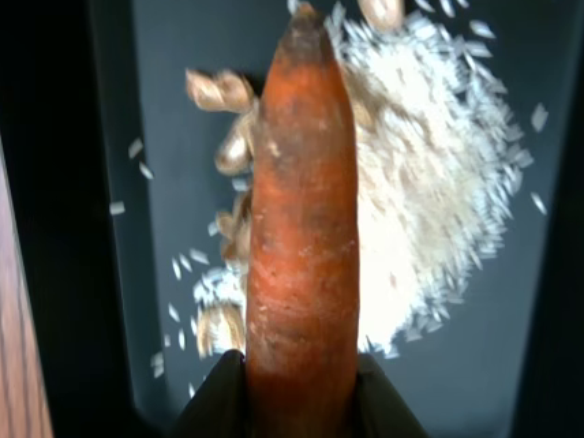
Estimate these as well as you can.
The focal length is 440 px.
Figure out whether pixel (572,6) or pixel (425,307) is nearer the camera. Pixel (572,6)
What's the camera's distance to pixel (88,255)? Roughly 16.8 cm
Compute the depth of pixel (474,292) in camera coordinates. Roughly 16.9 cm
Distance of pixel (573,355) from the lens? Roughly 16.7 cm
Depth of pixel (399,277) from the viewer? Roughly 16.9 cm
